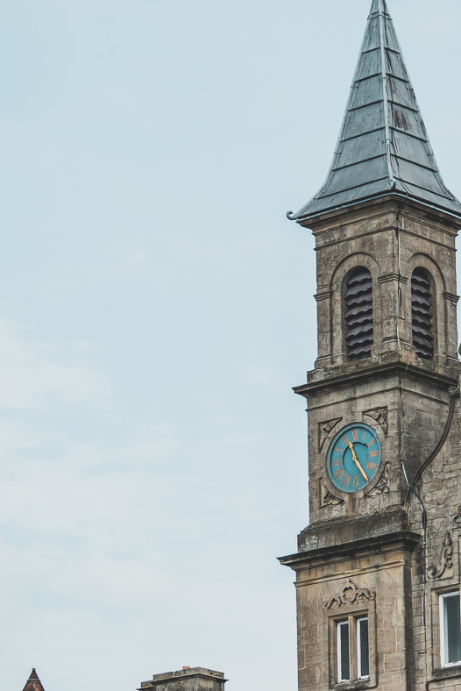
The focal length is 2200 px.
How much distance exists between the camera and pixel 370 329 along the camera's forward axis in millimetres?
53258

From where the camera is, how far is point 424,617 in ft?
165

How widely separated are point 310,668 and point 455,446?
6278mm

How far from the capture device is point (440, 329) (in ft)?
176

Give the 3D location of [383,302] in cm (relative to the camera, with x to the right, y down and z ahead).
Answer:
(368, -102, 5285)

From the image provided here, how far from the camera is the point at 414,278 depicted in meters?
53.6

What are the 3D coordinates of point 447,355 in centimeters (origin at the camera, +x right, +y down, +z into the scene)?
(530, 25, 5363)

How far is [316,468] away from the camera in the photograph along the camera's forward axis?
53.3m

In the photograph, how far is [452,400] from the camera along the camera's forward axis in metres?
51.4

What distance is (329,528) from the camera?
52.5m

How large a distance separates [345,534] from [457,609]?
3546 millimetres

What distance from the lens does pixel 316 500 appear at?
2094 inches

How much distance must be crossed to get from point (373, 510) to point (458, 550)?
2660 millimetres

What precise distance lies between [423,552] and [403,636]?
6.56 feet

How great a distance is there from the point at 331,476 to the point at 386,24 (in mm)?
12298

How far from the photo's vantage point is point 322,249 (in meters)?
54.7

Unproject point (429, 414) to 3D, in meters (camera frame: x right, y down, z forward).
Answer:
(4.75, 1.65, 52.57)

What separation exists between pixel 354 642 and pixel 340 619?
2.38 feet
